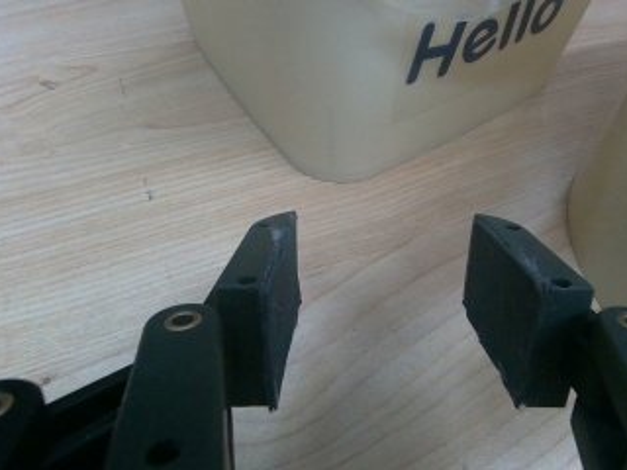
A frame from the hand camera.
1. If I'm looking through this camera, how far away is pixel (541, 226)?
Roughly 15.0 centimeters from the viewpoint.
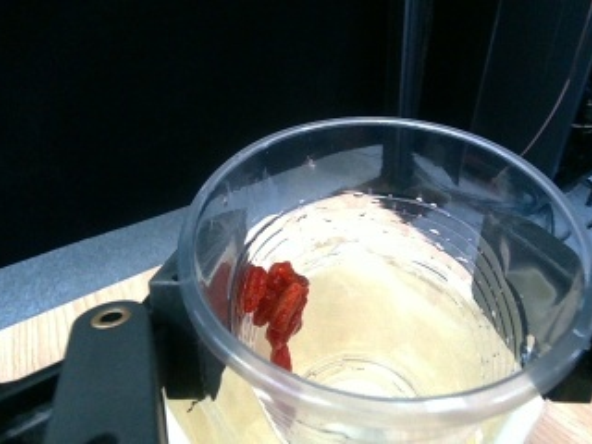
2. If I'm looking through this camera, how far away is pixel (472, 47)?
Roughly 110.9 centimeters from the viewpoint.
